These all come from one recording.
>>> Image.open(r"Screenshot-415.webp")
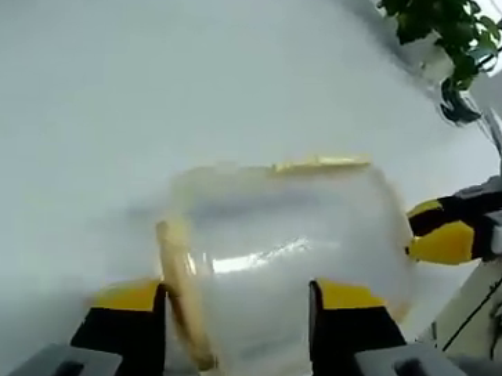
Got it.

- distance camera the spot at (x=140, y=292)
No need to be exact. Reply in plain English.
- I'd say 98 mm.
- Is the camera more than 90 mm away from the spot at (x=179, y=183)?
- yes
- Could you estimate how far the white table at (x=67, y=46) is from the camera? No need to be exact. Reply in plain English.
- Roughly 178 mm from the viewpoint.
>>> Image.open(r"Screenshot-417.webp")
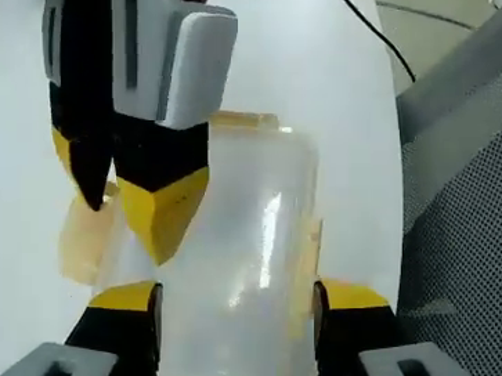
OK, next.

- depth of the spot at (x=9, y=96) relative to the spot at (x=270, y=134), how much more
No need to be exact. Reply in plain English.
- Something like 72 mm.
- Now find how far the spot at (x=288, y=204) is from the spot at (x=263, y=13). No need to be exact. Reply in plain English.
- roughly 256 mm
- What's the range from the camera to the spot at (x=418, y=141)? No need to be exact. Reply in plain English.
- I'd say 267 mm.
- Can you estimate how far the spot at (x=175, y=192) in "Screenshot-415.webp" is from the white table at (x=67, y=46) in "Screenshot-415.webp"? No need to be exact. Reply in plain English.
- It's about 147 mm.
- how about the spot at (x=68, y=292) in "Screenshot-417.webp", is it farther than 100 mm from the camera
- yes
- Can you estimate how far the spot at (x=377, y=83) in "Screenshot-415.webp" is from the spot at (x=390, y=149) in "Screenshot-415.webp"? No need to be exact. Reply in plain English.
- Around 129 mm.
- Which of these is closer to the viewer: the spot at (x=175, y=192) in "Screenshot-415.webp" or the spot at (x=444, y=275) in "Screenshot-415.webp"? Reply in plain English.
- Should be the spot at (x=175, y=192) in "Screenshot-415.webp".
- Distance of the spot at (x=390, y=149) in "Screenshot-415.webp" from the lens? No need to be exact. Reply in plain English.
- It's 353 mm away.
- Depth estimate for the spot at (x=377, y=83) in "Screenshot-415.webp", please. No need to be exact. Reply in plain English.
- Close to 411 mm.
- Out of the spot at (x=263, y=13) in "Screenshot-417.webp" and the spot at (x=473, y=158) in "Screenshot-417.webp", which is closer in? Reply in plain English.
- It looks like the spot at (x=473, y=158) in "Screenshot-417.webp" is nearer.
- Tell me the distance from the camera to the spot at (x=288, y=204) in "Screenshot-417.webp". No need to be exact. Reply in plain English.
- Roughly 230 mm.
